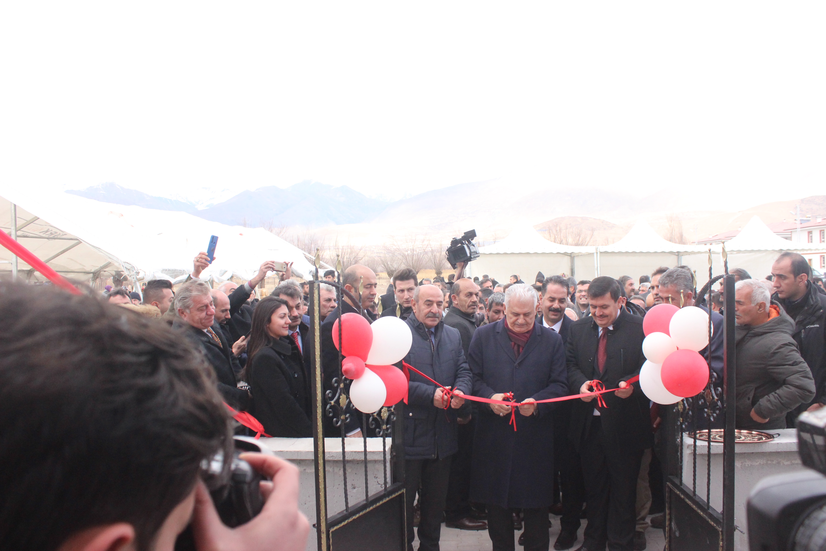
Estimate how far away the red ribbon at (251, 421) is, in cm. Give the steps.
Endpoints: (226, 404), (271, 435)
True size ≈ 34.5 cm
Size in the image = sqrt((271 - 226)^2 + (435 - 404)^2) = 55 px
Focal length ≈ 520 px
Depth = focal length * true size / size in the image = 520 * 34.5 / 55 = 326.2 cm
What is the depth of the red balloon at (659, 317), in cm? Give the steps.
Endpoints: (644, 334), (680, 308)
True size ≈ 29.5 cm
Size in the image = sqrt((680 - 644)^2 + (334 - 308)^2) = 44 px
Depth = focal length * true size / size in the image = 520 * 29.5 / 44 = 348.6 cm
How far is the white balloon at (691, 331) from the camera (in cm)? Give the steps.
Endpoints: (689, 306), (689, 349)
True size ≈ 26.5 cm
Size in the image = 349 - 306 = 43 px
Depth = focal length * true size / size in the image = 520 * 26.5 / 43 = 320.5 cm
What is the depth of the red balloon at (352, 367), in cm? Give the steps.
Endpoints: (341, 367), (365, 367)
True size ≈ 14.3 cm
Size in the image = 365 - 341 = 24 px
Depth = focal length * true size / size in the image = 520 * 14.3 / 24 = 309.8 cm
